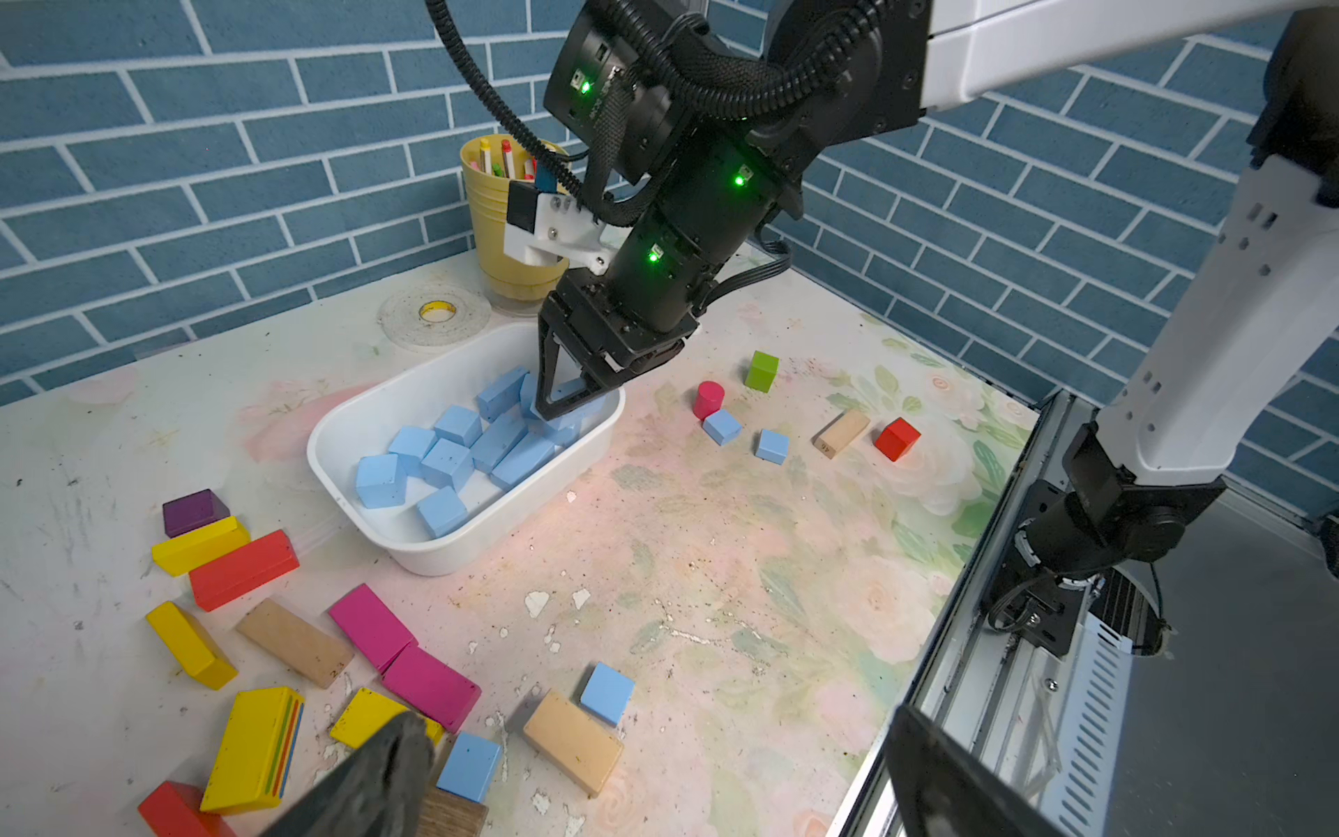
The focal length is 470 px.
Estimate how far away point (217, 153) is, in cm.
43.8
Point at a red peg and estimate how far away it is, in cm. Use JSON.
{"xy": [708, 390], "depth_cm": 50.1}
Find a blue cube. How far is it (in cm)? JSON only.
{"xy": [379, 483], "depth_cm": 37.5}
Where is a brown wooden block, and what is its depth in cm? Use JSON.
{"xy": [318, 655], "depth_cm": 31.8}
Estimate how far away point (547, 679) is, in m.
0.34
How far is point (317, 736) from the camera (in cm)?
29.8
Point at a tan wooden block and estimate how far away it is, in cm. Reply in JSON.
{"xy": [565, 734], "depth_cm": 29.5}
